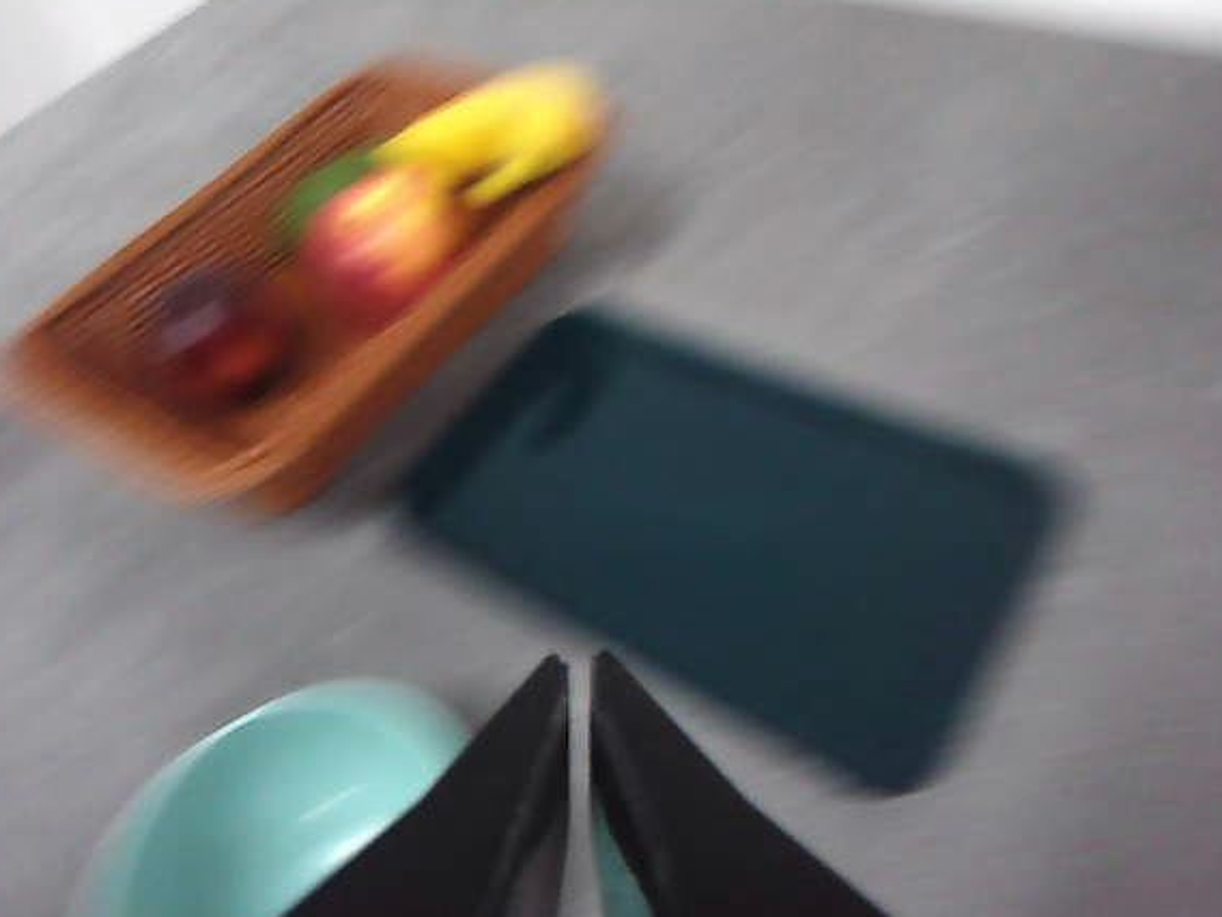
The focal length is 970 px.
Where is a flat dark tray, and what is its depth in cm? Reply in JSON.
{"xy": [751, 532], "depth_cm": 41.7}
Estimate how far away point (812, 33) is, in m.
0.67
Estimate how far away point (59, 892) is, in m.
0.37
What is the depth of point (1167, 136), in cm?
54.6
